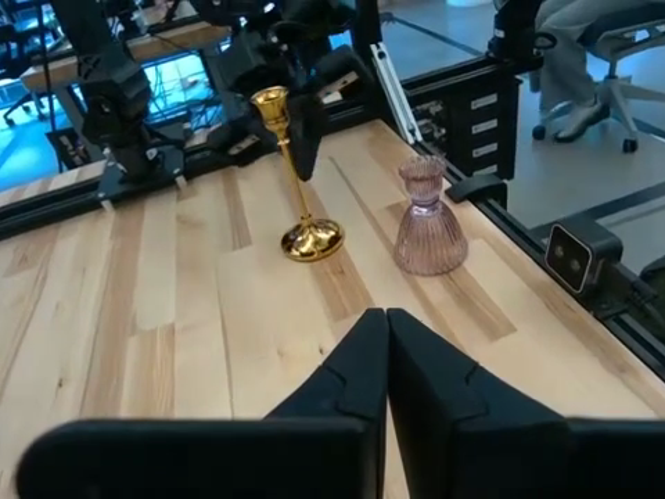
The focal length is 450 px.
greater camera distance (point <389, 283>, point <9, 89>) = Point <9, 89>.
farther object (point <176, 401> | point <642, 118>) = Point <642, 118>.
depth to point <17, 143> = 382 cm.
point <21, 125> z-depth = 431 cm.
